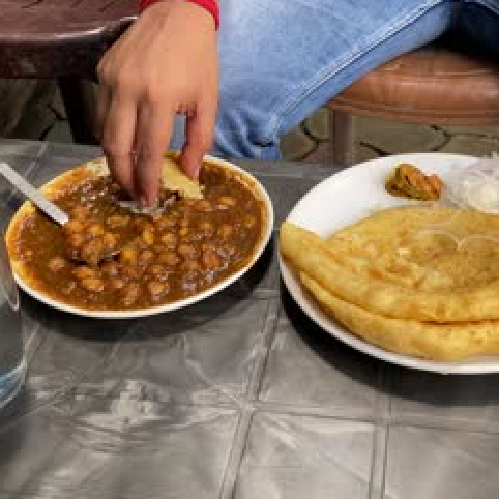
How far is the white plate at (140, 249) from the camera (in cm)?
84.9
